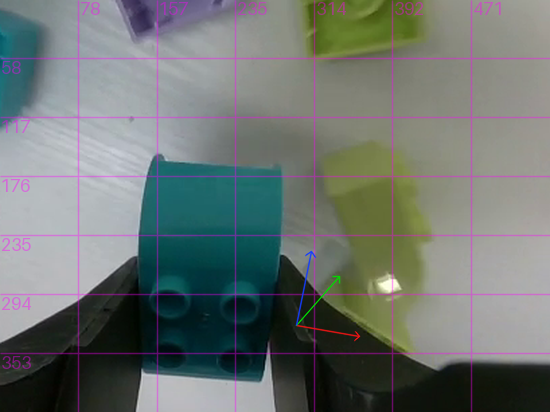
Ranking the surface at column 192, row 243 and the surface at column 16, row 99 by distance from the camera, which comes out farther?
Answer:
the surface at column 16, row 99
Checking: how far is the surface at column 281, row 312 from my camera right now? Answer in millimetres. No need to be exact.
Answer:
approximately 104 millimetres
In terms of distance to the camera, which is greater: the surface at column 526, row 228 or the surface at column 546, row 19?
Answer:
the surface at column 526, row 228
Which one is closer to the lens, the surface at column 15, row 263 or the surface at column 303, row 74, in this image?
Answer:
the surface at column 303, row 74
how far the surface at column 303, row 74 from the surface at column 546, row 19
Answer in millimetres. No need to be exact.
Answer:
approximately 73 millimetres
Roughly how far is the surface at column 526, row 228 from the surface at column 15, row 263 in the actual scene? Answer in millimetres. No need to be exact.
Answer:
approximately 189 millimetres
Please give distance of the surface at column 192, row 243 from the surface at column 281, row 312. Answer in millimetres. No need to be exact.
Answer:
approximately 22 millimetres
